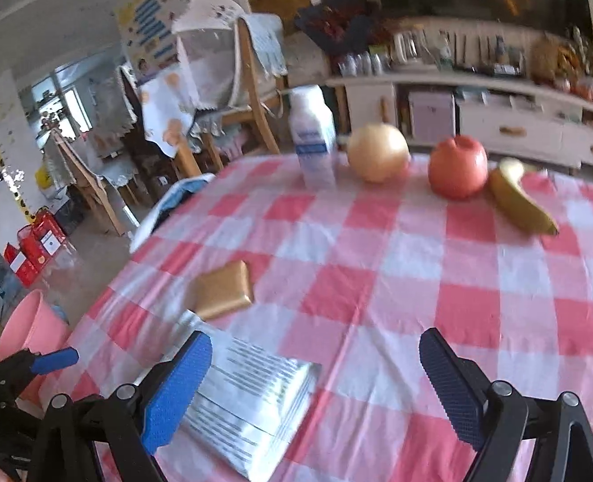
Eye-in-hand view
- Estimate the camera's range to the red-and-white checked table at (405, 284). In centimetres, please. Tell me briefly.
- Looks like 21.7 cm.
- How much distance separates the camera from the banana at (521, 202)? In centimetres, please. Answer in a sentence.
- The depth is 21.2 cm.
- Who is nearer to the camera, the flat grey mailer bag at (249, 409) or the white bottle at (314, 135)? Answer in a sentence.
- The flat grey mailer bag is nearer the lens.
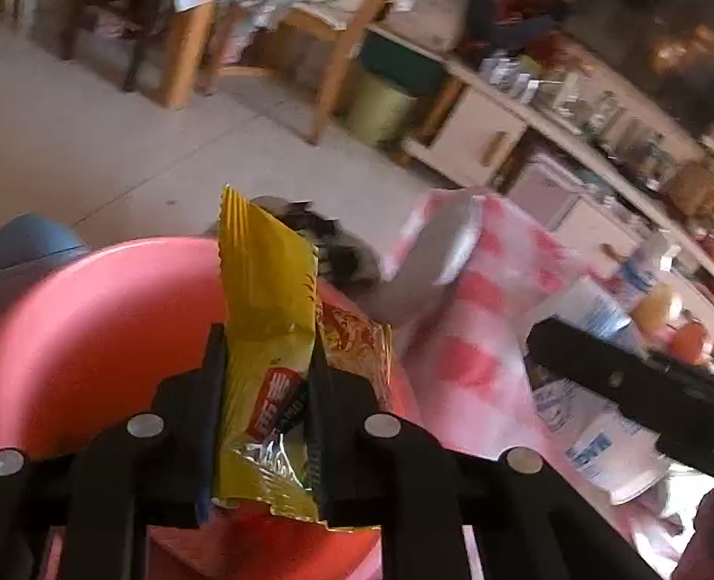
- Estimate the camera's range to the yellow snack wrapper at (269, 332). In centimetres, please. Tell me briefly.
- Looks like 10.6 cm.
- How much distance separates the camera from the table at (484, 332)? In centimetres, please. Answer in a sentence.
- The depth is 42.1 cm.
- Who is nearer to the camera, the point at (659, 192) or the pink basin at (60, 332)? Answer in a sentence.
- The pink basin at (60, 332) is nearer the lens.
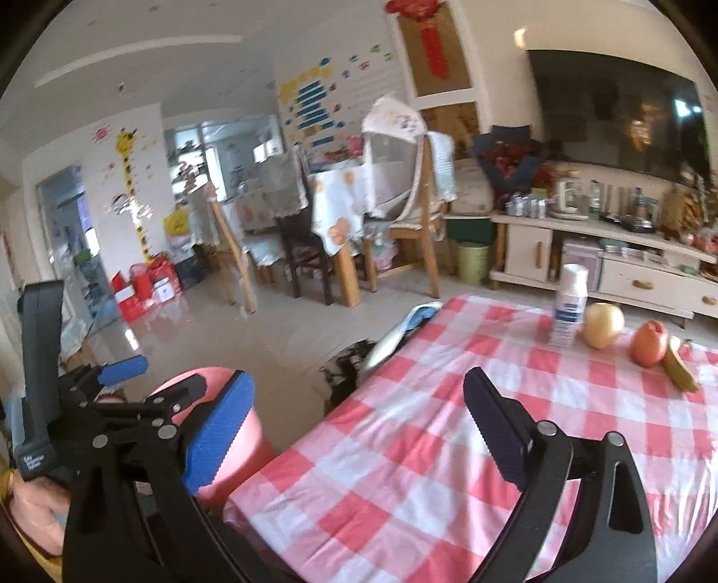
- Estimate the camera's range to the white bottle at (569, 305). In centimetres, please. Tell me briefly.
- Looks like 34.5 cm.
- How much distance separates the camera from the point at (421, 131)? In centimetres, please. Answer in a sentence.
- The depth is 120.0 cm.
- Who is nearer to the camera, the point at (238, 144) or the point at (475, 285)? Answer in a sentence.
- The point at (475, 285) is nearer the lens.
